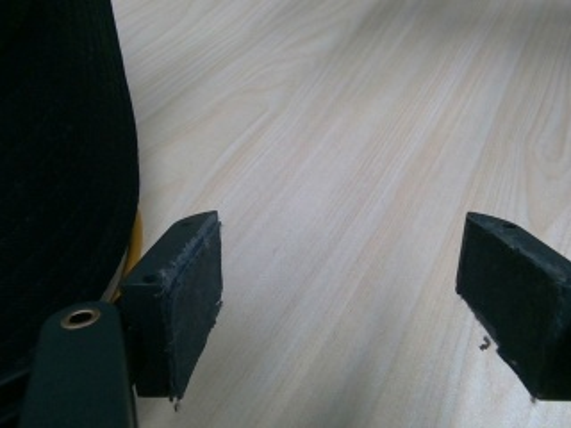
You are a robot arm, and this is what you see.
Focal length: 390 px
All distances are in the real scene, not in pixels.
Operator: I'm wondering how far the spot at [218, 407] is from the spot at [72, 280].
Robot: 0.066 m
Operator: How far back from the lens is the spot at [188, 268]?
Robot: 0.078 m
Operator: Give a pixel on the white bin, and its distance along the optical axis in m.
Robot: not found
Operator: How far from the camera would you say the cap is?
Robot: 0.113 m
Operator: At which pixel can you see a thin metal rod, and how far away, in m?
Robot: no thin metal rod visible
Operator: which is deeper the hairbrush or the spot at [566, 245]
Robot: not in this picture
